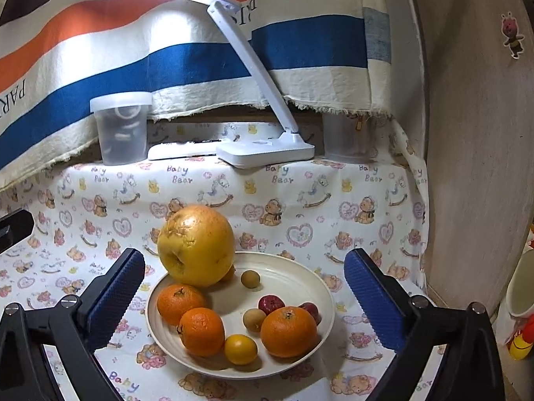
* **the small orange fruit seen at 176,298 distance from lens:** 8.2 inches
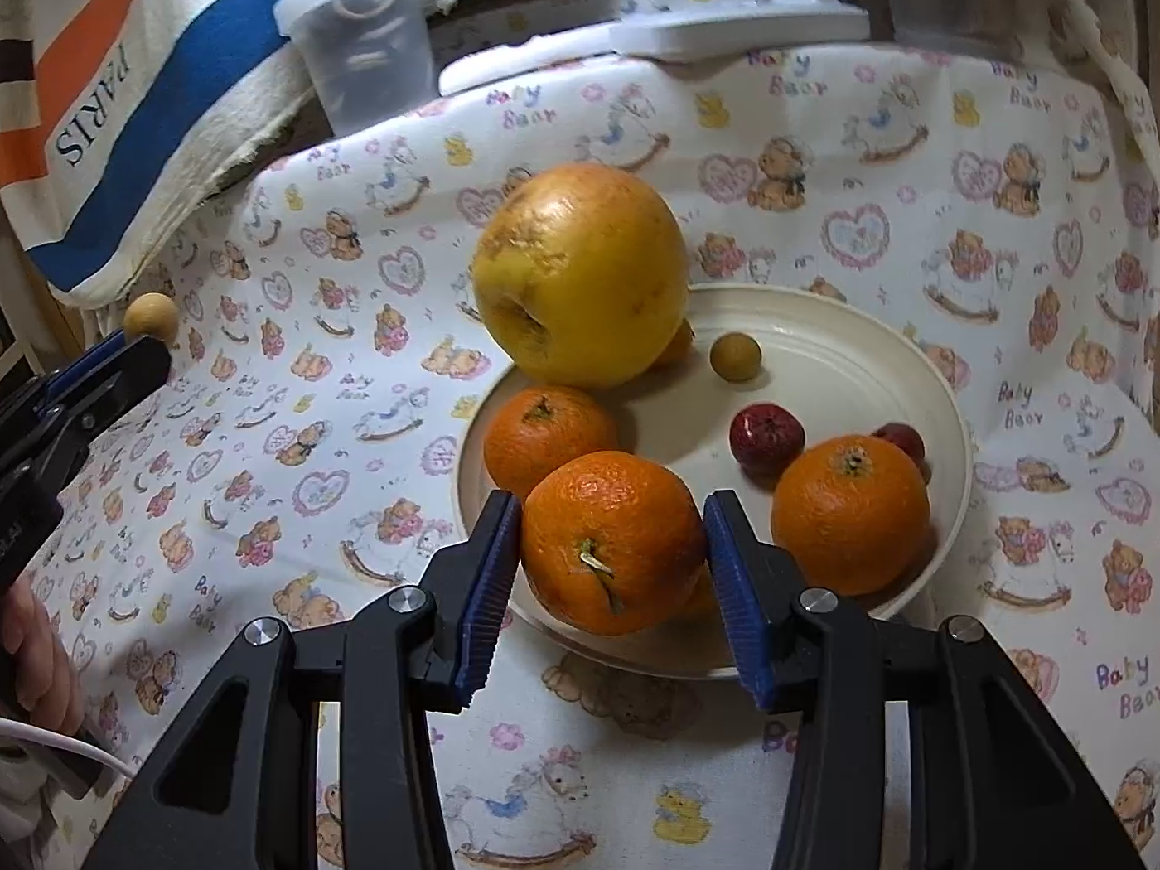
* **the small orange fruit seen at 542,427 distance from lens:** 6.9 inches
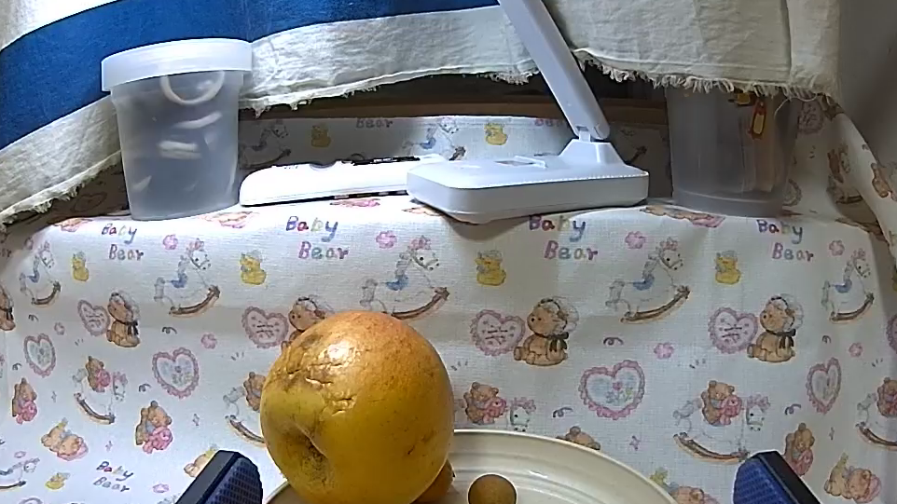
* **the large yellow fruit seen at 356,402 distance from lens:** 8.4 inches
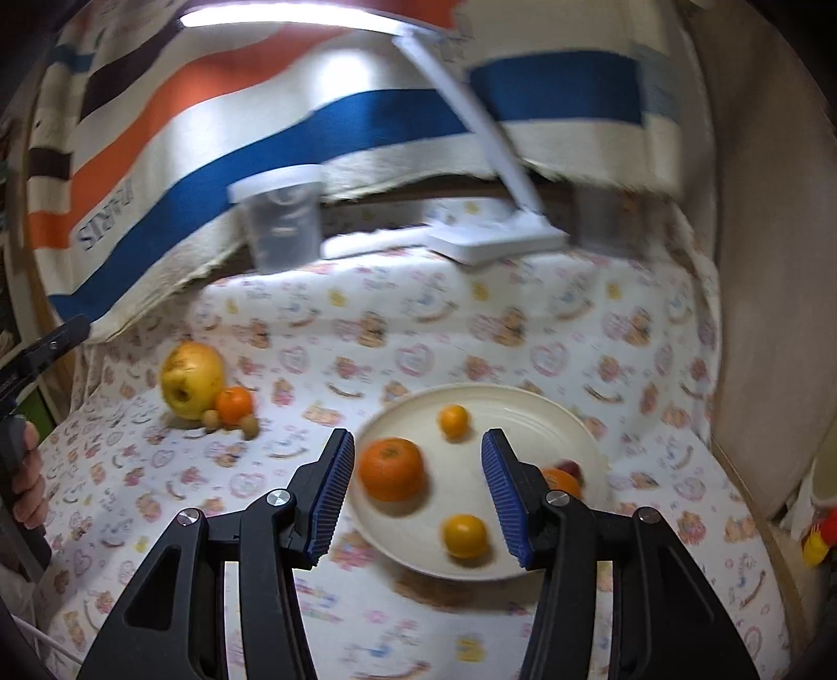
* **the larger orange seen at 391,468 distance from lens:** 8.1 inches
